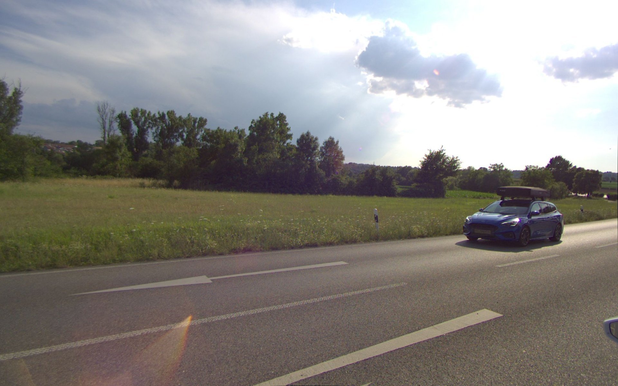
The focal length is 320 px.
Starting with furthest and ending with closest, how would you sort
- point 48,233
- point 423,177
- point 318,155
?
point 423,177
point 318,155
point 48,233

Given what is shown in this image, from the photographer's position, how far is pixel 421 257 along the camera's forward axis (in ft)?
24.5

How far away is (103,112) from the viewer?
69732mm

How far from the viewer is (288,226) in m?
9.82

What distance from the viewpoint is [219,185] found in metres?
43.8

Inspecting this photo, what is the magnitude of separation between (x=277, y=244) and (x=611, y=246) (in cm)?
1046

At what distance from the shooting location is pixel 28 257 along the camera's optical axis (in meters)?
6.32

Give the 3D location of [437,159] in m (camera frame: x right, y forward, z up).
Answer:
(23.12, 58.11, 6.26)

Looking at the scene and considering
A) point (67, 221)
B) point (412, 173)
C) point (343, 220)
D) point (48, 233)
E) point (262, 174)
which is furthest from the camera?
point (412, 173)

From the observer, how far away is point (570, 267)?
22.5 ft

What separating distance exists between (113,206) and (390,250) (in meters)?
10.1

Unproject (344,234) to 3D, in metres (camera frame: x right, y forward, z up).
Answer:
(1.07, 10.15, -1.20)

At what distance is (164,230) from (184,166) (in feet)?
115

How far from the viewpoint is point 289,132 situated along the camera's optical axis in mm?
61791

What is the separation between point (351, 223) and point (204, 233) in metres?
5.69

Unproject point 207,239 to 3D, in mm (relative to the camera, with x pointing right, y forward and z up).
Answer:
(-2706, 8285, -1109)

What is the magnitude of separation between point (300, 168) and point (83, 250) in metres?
43.5

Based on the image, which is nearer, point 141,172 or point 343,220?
point 343,220

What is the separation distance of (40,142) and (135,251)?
40236mm

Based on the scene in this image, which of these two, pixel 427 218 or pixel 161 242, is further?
pixel 427 218

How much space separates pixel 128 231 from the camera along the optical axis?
26.8 ft

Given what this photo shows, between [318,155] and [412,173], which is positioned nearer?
[318,155]

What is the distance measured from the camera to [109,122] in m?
69.2
